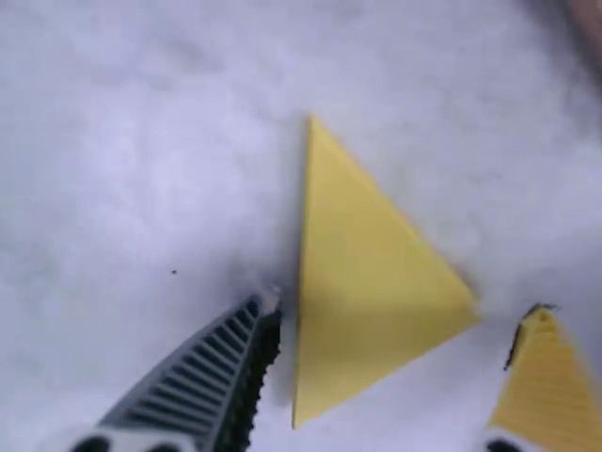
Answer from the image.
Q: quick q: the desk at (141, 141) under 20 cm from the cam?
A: Yes.
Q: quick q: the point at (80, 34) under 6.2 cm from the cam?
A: No.
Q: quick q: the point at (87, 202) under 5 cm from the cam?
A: No.
